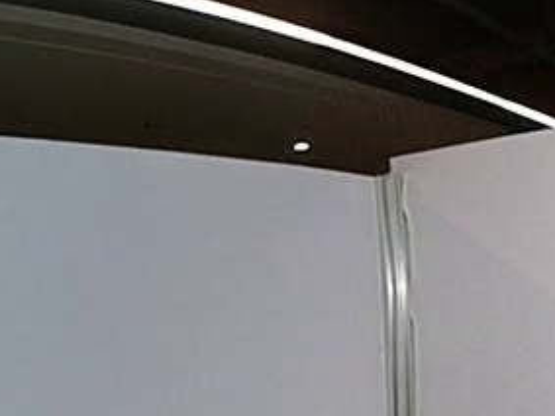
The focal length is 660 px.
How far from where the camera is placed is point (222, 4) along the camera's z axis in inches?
114.42

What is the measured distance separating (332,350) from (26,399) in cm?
46.5

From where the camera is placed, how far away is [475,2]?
11.564 ft

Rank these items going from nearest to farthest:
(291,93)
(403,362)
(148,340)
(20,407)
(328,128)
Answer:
(20,407) < (148,340) < (403,362) < (291,93) < (328,128)

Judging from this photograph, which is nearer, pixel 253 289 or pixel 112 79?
pixel 253 289

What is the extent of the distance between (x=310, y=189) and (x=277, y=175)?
0.216ft

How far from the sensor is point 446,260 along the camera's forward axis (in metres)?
1.003

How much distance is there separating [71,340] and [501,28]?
3.643m

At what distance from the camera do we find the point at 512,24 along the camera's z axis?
377.4 centimetres

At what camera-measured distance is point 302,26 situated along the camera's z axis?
3.334 metres

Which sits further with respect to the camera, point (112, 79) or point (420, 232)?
point (112, 79)

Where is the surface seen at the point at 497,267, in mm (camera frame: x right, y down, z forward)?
(324, 83, 934)

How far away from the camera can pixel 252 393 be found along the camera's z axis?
32.59 inches

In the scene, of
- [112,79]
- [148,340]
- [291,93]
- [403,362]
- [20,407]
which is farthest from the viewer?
[291,93]

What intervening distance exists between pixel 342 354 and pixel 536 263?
311mm

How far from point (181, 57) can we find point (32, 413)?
3047mm

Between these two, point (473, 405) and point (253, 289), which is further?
point (473, 405)

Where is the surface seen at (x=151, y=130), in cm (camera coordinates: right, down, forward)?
(-81.4, -51.0, 424.4)

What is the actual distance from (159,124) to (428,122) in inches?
76.95

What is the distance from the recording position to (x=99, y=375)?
684 millimetres

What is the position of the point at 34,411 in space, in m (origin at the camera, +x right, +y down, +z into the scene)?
(-0.248, 0.210, 0.625)

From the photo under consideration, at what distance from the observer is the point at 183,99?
152.43 inches

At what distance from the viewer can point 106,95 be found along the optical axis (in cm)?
368.4
